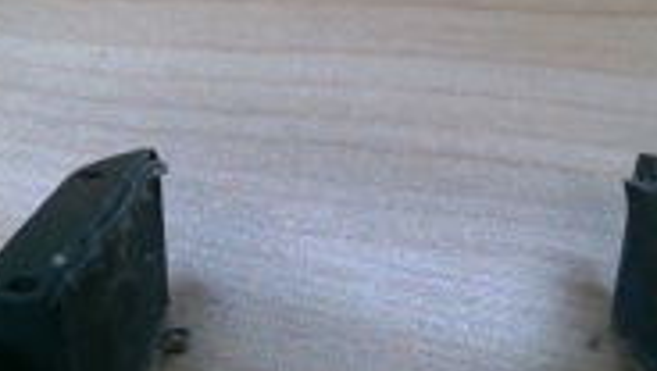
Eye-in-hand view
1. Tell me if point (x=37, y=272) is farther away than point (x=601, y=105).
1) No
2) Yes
1
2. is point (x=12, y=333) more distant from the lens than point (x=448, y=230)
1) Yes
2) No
2
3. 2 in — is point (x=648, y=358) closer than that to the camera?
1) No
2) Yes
1
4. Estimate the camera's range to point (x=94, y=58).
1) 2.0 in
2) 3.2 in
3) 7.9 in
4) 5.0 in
4
